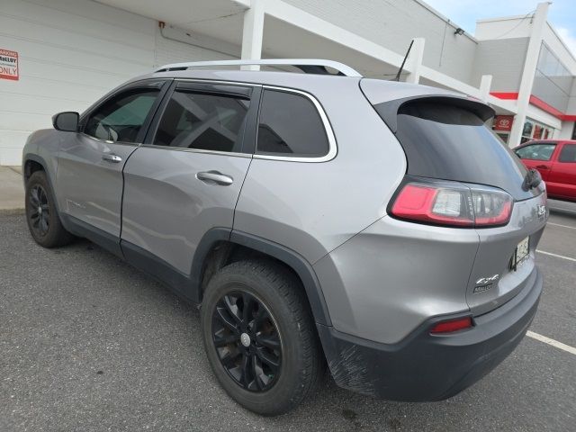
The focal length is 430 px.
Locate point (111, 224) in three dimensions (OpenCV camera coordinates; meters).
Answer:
(-1.32, 0.06, 3.18)

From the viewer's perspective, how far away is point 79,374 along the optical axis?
2.42m

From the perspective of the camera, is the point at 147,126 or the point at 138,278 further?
the point at 138,278

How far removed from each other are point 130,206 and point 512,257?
2.36m

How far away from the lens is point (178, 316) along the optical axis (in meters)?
3.21

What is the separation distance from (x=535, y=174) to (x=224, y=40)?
10.6 meters

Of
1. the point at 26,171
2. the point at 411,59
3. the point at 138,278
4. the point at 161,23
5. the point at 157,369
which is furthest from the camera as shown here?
the point at 411,59

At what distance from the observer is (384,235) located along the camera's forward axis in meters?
1.72

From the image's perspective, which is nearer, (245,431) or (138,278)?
(245,431)

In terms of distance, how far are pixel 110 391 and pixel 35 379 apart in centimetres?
43

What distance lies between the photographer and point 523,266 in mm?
2264

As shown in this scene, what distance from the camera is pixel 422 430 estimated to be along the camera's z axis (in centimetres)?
227

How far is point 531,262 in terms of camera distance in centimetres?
242

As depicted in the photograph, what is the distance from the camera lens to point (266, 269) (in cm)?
214

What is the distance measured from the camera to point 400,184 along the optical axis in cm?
177

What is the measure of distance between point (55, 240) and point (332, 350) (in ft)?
10.9

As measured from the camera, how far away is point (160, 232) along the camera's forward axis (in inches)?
107

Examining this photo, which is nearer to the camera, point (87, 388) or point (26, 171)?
point (87, 388)

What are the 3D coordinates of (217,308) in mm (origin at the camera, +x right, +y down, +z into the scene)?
(-390, 509, 2346)

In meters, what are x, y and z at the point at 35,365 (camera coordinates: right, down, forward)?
(-1.46, 0.86, 2.46)

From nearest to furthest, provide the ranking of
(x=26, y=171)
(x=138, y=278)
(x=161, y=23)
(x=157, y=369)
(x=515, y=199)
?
(x=515, y=199), (x=157, y=369), (x=138, y=278), (x=26, y=171), (x=161, y=23)

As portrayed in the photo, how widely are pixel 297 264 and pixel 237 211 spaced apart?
0.46m

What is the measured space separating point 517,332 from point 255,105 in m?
1.77
